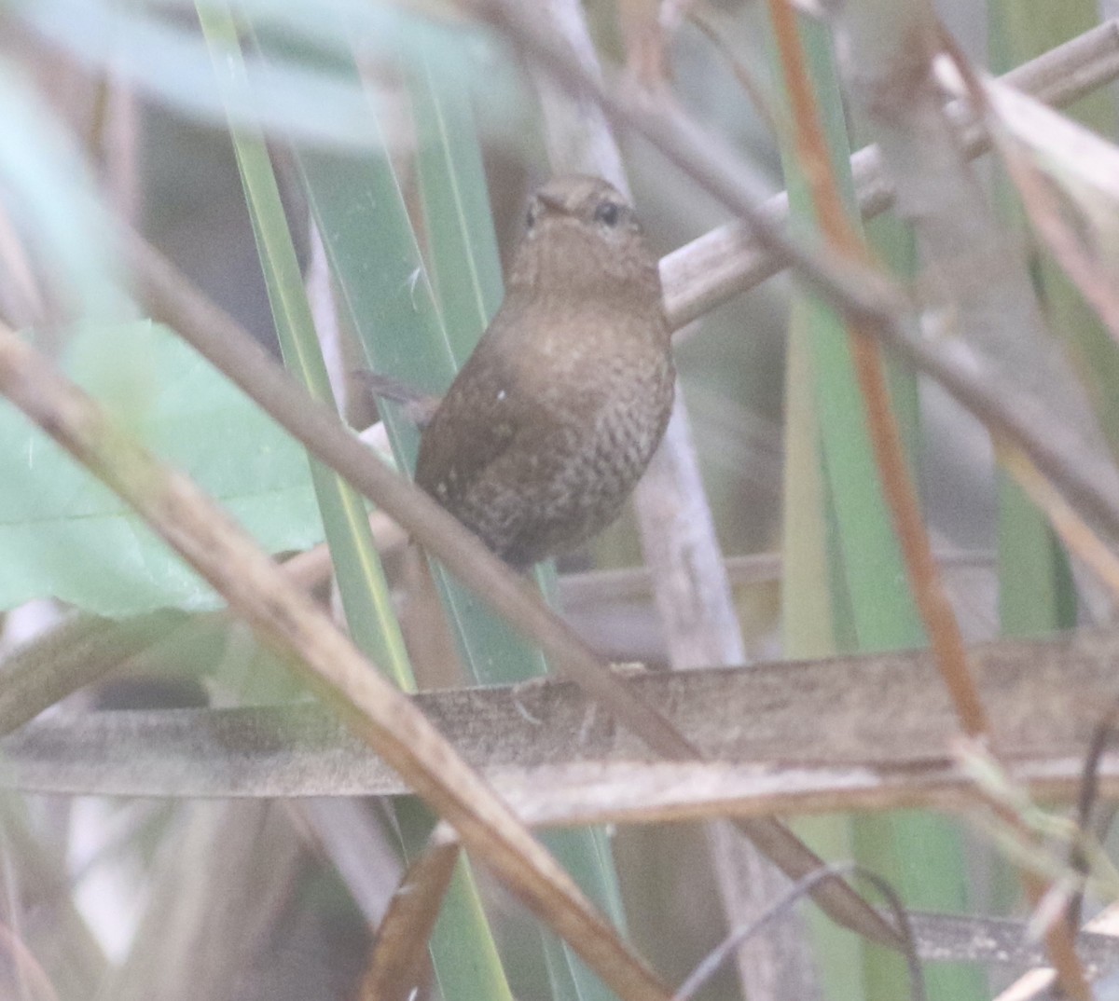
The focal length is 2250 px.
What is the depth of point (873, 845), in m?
0.619
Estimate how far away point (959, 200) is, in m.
0.390
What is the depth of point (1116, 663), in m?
0.430
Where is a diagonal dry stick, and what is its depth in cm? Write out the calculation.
Position in the image: (458, 554)
Edges: (133, 257), (894, 939)
Span in the image = √((894 - 133)² + (939 - 257)²) = 1022 px
Physical span ≈ 19.0 cm
Distance = focal length × physical span / span in the image = 2250 × 19.0 / 1022 = 41.8 cm
